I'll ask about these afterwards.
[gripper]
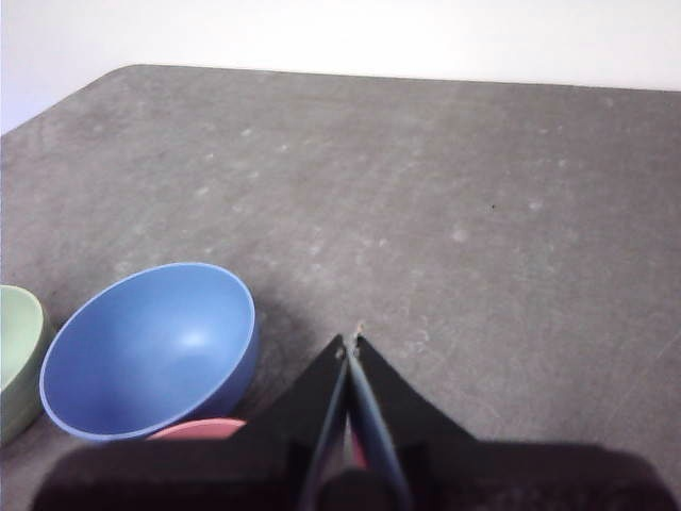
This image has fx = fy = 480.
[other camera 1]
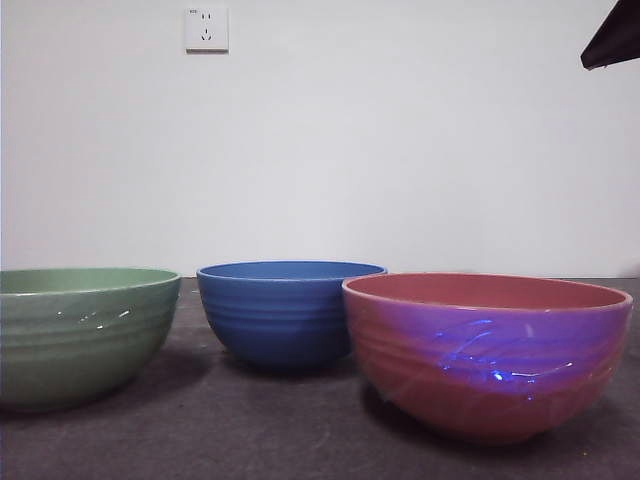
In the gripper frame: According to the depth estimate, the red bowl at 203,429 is 28.3 cm from the camera.
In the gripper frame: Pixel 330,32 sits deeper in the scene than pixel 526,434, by 44.5 cm.
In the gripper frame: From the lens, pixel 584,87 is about 66.4 cm away.
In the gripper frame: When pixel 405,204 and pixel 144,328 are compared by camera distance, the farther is pixel 405,204.
